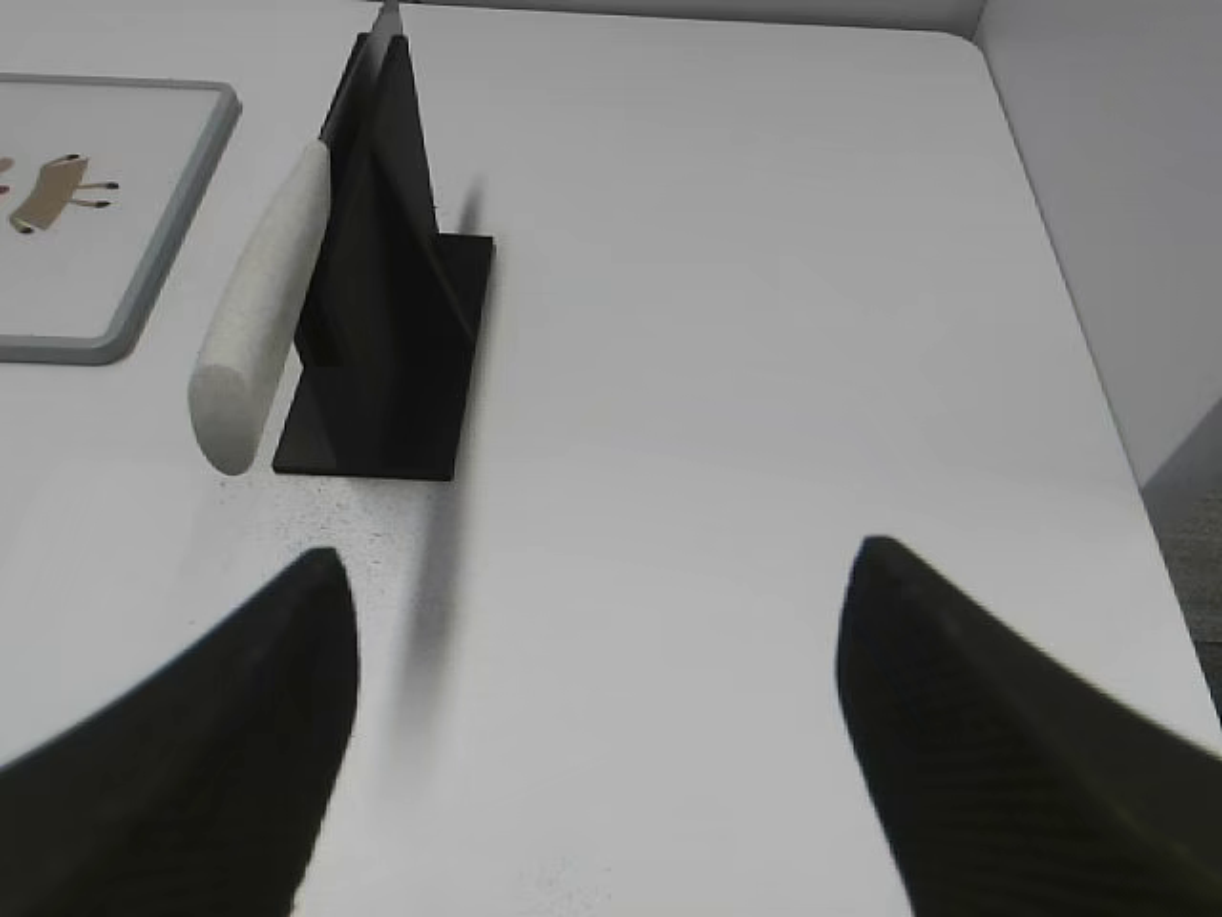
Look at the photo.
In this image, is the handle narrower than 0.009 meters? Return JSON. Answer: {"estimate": false}
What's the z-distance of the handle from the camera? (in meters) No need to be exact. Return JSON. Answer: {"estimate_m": 0.27}
